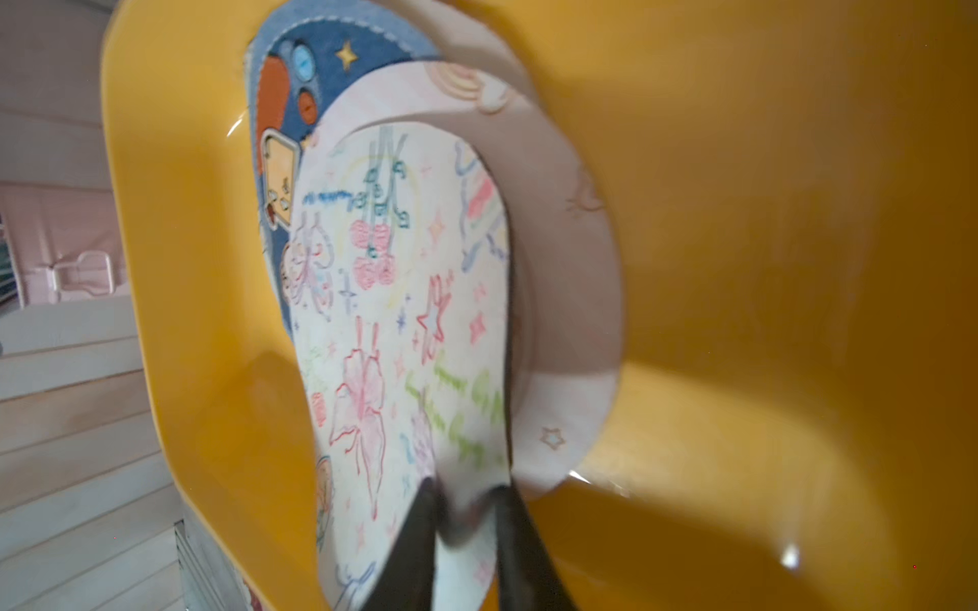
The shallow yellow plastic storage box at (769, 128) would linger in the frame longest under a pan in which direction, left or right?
right
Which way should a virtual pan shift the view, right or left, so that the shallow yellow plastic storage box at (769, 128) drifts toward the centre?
right
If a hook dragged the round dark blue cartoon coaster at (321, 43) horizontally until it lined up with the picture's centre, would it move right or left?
right
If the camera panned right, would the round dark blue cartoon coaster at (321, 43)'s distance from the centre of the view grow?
yes
